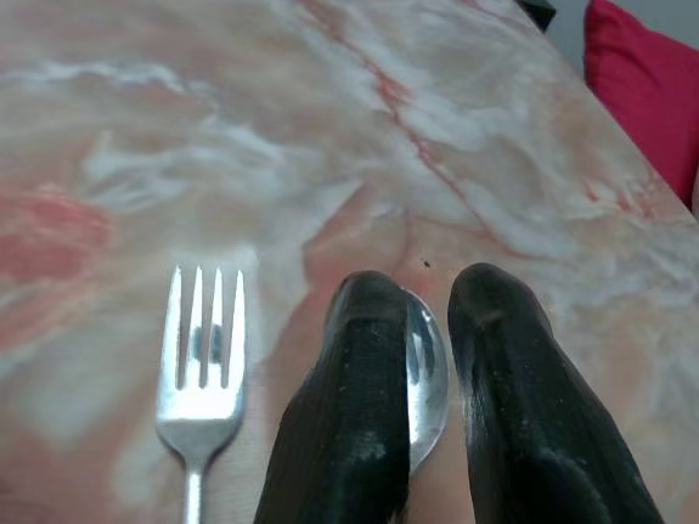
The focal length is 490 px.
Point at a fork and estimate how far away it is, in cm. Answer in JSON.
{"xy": [199, 366], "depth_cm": 14.6}
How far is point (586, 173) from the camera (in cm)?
30.6
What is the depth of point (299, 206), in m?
0.207
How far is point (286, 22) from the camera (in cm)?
31.5
